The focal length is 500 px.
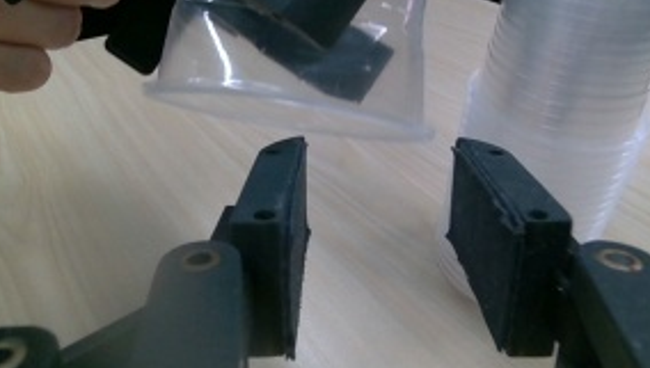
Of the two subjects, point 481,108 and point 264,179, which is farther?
point 481,108

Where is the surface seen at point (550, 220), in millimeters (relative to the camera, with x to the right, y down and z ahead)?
(34, 5, 74)

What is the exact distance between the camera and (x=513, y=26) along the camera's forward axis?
175mm

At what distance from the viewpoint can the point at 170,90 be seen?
0.104 meters

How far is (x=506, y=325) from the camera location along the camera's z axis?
82mm

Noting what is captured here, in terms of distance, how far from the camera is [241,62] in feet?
0.329

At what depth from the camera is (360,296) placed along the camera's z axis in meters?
0.234

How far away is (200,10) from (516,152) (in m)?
0.131

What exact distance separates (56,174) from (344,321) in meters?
0.197

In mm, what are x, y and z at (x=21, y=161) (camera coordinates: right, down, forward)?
(-187, -14, 310)

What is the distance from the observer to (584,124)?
0.170 m

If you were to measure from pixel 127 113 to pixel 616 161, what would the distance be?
1.014ft

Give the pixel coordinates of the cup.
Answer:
[399,69]

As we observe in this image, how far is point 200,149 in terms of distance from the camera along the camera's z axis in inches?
12.68

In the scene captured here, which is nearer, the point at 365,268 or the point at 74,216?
the point at 365,268

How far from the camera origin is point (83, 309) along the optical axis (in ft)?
0.739

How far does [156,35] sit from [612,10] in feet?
0.498

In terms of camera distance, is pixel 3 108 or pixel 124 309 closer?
pixel 124 309
